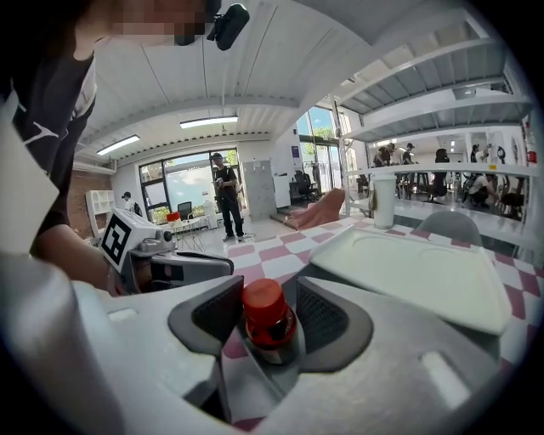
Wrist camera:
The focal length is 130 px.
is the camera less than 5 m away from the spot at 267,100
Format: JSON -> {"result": true}
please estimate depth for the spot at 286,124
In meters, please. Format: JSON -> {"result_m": 3.17}
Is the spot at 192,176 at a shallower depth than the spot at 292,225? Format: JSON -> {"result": false}
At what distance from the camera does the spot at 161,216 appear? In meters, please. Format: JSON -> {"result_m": 3.70}
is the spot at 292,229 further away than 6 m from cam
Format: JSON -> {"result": false}
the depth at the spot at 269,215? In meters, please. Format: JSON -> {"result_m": 4.14}
